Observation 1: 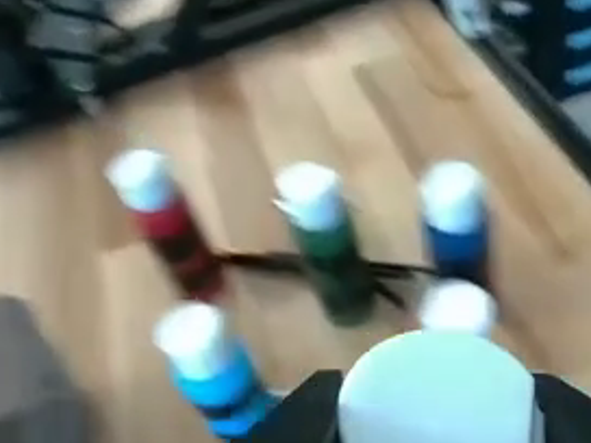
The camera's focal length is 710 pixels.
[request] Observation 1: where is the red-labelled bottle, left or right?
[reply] left
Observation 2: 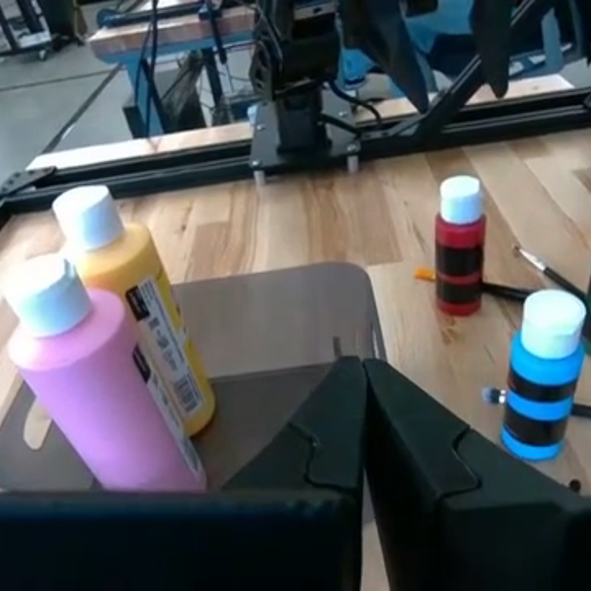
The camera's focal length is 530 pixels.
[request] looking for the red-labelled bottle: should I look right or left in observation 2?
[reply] right
